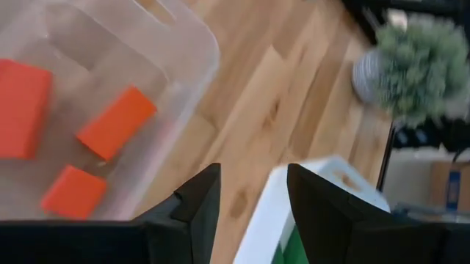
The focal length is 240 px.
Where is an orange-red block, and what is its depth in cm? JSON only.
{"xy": [105, 135], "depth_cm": 17.2}
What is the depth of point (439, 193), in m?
1.92
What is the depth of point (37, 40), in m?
0.18
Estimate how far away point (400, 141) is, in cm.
64.1
